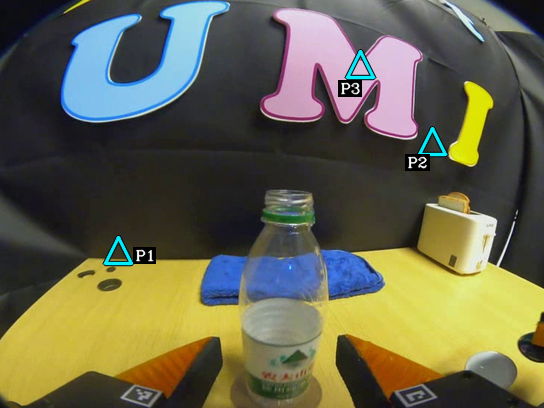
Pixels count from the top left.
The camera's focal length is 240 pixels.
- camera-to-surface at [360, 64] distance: 0.376 m
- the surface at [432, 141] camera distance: 0.482 m
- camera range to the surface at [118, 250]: 0.452 m
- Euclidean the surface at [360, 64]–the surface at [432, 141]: 0.284 m
